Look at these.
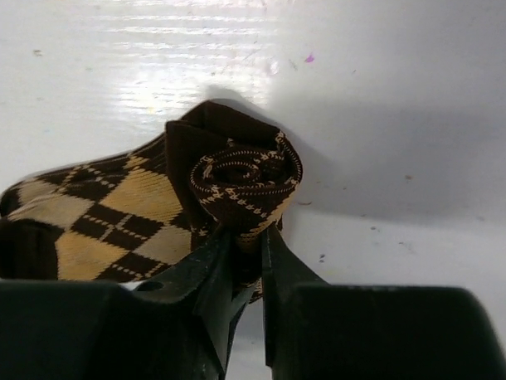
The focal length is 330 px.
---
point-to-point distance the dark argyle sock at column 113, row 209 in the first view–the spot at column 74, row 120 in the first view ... 4.9cm
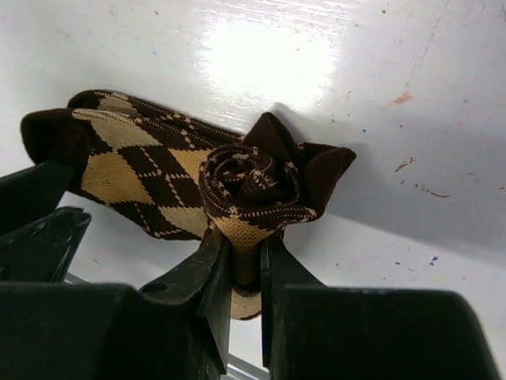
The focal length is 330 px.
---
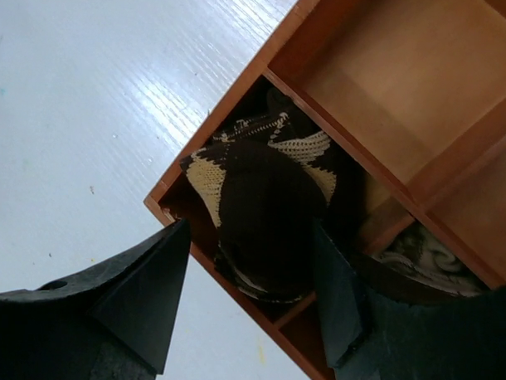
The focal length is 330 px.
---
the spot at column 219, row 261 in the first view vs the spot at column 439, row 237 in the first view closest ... The spot at column 219, row 261 in the first view
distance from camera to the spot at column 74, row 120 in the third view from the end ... 16.5cm
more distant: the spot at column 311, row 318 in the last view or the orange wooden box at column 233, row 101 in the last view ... The spot at column 311, row 318 in the last view
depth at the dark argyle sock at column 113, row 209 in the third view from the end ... 17.1cm
